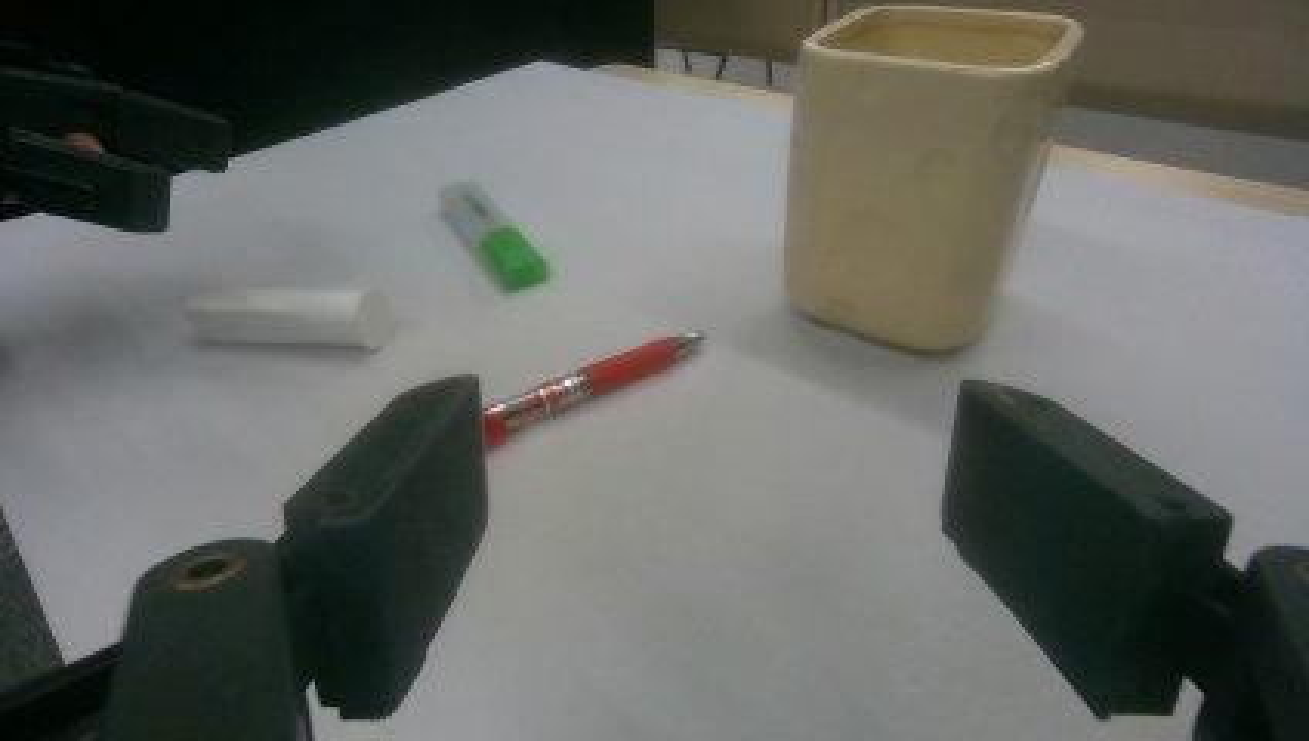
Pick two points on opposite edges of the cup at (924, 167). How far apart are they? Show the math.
Real size ≈ 8.6 cm
Opposite edges: (792, 134), (1032, 194)
Apparent size = √((1032 − 792)² + (194 − 134)²) = 247 px
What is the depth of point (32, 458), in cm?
25.3
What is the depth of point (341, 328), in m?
0.287
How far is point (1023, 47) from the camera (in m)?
0.252
